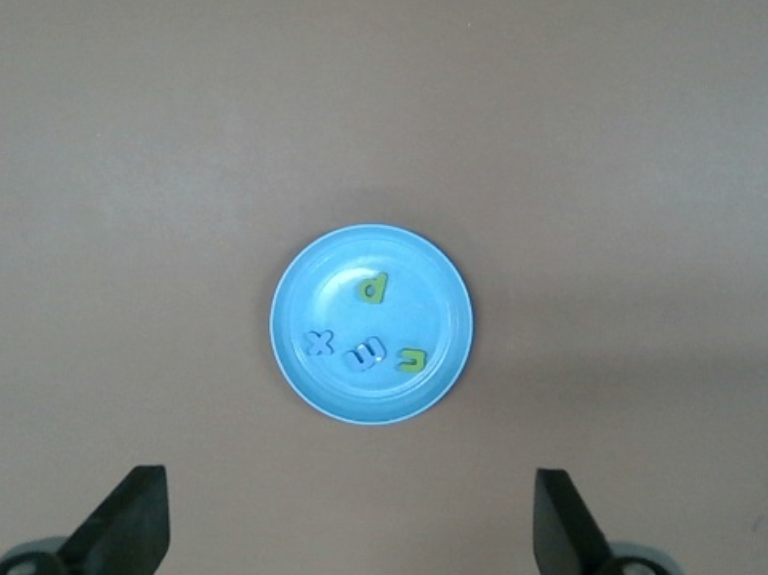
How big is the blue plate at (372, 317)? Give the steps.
True span ≈ 20.0 cm
Edges: (270, 324), (472, 324)
Apparent span = 472 - 270 = 202 px
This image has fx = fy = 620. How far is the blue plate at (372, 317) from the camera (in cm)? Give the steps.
Depth = focal length · true span / apparent span = 620 · 20.0 / 202 = 61.4 cm
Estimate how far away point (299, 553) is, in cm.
64.9
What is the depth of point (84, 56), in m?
0.62
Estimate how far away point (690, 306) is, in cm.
63.7
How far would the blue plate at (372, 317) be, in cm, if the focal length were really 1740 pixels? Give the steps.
Depth = focal length · true span / apparent span = 1740 · 20.0 / 202 = 172.3 cm
